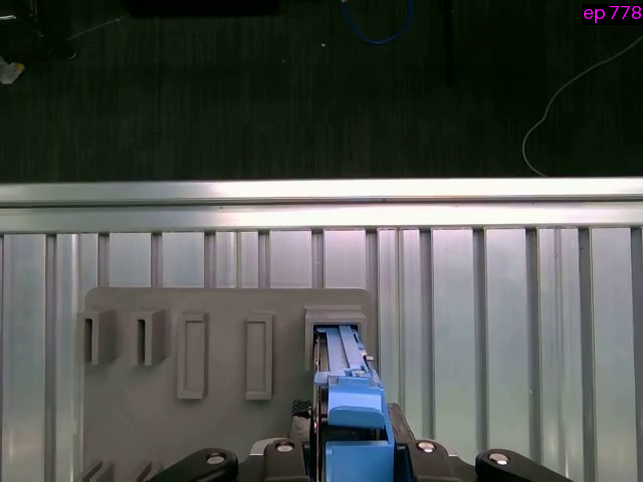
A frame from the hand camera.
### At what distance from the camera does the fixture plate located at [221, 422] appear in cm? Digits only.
28.1

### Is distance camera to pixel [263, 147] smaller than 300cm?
yes

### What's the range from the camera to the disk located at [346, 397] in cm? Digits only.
11.9

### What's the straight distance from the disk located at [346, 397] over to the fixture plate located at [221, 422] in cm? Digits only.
19.8

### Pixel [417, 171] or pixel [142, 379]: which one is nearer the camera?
pixel [142, 379]

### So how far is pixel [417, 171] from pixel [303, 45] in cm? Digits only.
48.2

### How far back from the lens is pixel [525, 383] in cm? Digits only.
29.3

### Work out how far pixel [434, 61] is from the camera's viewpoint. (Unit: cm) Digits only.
112.9

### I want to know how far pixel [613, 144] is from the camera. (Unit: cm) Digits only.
113.0

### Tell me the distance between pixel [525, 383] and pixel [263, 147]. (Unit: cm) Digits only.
96.5

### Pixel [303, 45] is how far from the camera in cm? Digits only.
112.6

